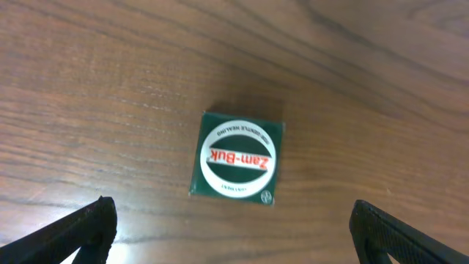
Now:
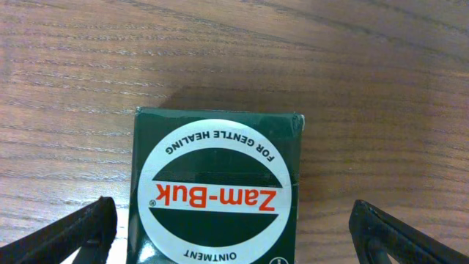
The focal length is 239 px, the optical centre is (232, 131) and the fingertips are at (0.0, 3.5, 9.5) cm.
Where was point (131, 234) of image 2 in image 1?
[194, 174]
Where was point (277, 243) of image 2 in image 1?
[266, 184]
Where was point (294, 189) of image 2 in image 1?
[277, 159]
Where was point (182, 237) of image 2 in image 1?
[221, 177]
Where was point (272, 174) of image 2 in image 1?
[267, 150]
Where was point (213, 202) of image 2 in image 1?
[238, 161]
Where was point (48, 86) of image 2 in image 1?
[143, 93]
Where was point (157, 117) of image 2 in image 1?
[214, 117]
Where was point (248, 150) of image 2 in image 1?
[257, 137]
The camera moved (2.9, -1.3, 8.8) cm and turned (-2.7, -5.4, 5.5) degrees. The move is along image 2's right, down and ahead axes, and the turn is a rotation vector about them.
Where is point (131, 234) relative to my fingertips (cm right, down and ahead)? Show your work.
In image 1: (194, 174)
Lens distortion: small
Without the rotation = (194, 174) rotated by (2.7, 5.4, -5.5) degrees = (221, 164)
Shift in x = 221 - 131 = 90 px
Pixels from centre = 221 - 232 = -11 px
Depth = (focal length × move right - pixels from centre × move ahead) / shift = (239 × 2.9 - (-11) × 8.8) / 90 = (693.1 - (-96.8)) / 90 = 789.9 / 90 = 8.8 cm
Right of the camera = (x - centre x) × depth / focal length = (131 - 232) × 8.8 / 239 = -3.7 cm
Down from the camera = (y - centre y) × depth / focal length = (234 - 131) × 8.8 / 239 = 3.8 cm
Offset = (right, down, depth) - fingertips = (-3.7, 3.8, 8.8) - (0.0, 3.5, 9.5) = (-3.7, 0.3, -0.7) cm
If I closed now, would that point be between the fingertips? maybe
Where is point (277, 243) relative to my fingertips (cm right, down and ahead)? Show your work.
In image 1: (266, 184)
Lens distortion: small
Without the rotation = (266, 184) rotated by (2.7, 5.4, -5.5) degrees = (293, 169)
Shift in y = 169 - 243 = -74 px
Pixels from centre = 169 - 131 = 38 px
Depth = (focal length × move down - pixels from centre × move ahead) / shift = (239 × (-1.3) - 38 × 8.8) / (-74) = (-310.7 - 334.4) / (-74) = -645.1 / (-74) = 8.7 cm
Right of the camera = (x - centre x) × depth / focal length = (277 - 232) × 8.7 / 239 = 1.6 cm
Down from the camera = (y - centre y) × depth / focal length = (243 - 131) × 8.7 / 239 = 4.1 cm
Offset = (right, down, depth) - fingertips = (1.6, 4.1, 8.7) - (0.0, 3.5, 9.5) = (1.6, 0.6, -0.8) cm
If I closed now, would that point be between the fingertips? yes
